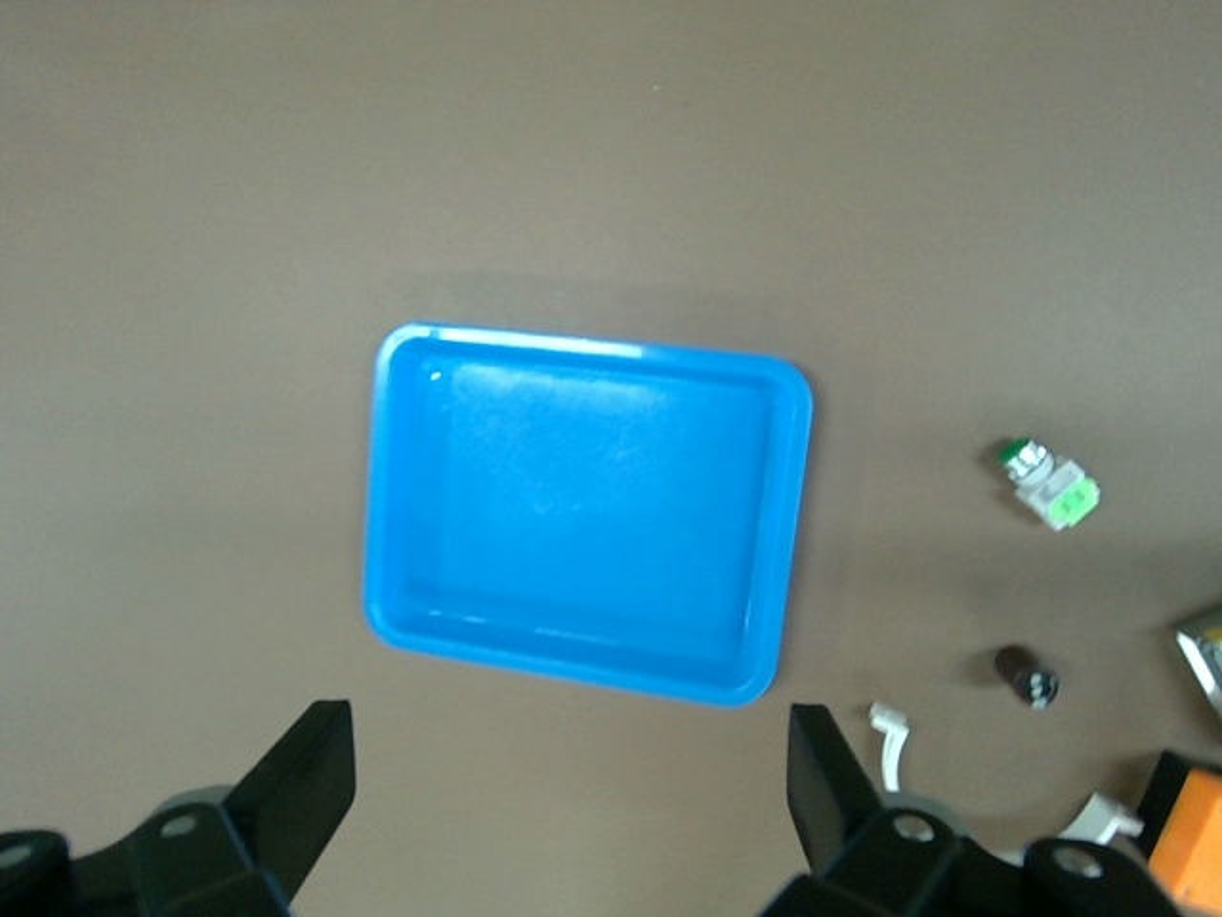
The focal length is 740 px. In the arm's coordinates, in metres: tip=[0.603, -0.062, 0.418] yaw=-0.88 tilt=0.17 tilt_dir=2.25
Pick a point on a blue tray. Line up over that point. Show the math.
Blue tray: pixel (583, 501)
Where the gripper would land: (697, 500)
Error right in the picture ≈ -0.091 m
Error up in the picture ≈ -0.002 m
Picture right, in the arm's axes = (cos(yaw), sin(yaw)) = (cos(-0.88), sin(-0.88)) = (0.637, -0.771)
Picture up, in the arm's axes = (-sin(yaw), cos(yaw)) = (0.771, 0.637)
Move = error right × picture right + error up × picture up = -0.091 × (0.637, -0.771) + (-0.002) × (0.771, 0.637) = (-0.060, 0.069) m
Target = tip + move = (0.603, -0.062) + (-0.060, 0.069) = (0.543, 0.007) m
Distance to move = √((-0.060)² + 0.069²) = 0.091 m
Lined up before moving (within 0.02 m)? 0.091 ≥ 0.02, so no
